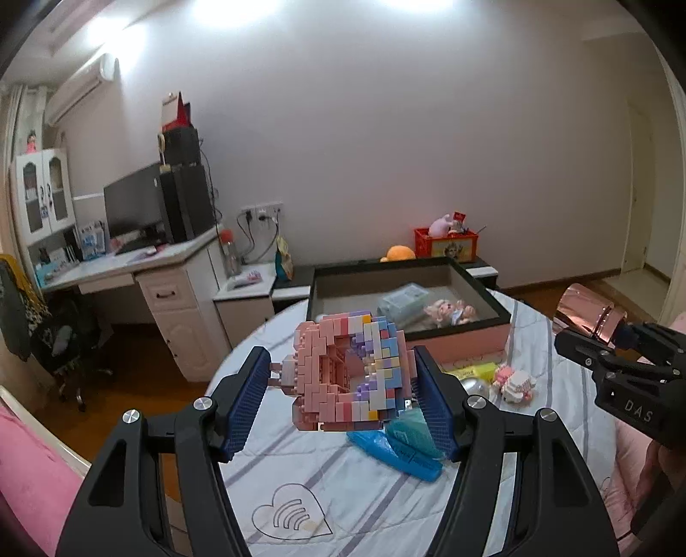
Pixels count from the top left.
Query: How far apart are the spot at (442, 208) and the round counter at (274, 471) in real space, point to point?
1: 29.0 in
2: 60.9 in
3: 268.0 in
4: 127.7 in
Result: 2: 60.9 in
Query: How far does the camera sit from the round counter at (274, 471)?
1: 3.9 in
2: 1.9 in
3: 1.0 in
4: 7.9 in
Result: 4: 7.9 in
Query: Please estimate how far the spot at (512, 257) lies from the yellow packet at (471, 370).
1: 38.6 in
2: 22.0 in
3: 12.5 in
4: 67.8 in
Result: 4: 67.8 in
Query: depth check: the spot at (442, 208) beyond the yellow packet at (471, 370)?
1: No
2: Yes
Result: 2: Yes
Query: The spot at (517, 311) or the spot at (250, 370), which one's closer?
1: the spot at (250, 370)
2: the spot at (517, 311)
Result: 1: the spot at (250, 370)
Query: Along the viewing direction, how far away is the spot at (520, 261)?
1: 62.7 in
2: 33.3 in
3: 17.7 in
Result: 1: 62.7 in
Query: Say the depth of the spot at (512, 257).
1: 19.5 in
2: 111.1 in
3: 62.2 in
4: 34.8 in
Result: 3: 62.2 in
